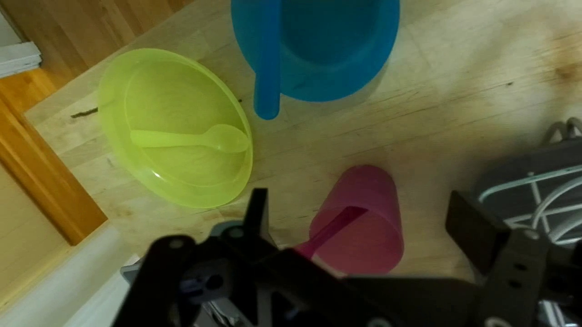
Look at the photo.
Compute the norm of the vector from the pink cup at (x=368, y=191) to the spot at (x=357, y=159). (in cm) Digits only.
6.1
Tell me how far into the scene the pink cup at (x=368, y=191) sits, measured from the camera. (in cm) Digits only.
27.1
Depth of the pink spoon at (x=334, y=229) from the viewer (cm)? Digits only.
29.5
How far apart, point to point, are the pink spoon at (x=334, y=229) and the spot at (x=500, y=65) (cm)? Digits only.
18.2
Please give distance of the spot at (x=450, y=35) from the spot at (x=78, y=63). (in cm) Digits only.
178.3
